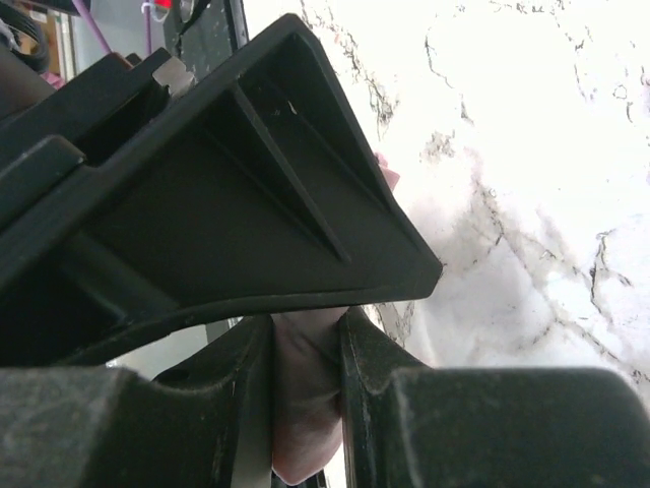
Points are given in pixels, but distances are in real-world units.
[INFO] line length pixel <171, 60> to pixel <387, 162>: 14.0 centimeters
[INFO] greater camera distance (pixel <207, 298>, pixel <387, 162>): Pixel <387, 162>
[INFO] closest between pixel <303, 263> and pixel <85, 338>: Pixel <85, 338>
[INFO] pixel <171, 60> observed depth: 9.9 centimeters
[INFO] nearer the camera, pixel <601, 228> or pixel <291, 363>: Pixel <291, 363>
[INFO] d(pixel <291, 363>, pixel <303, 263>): 3.4 centimeters
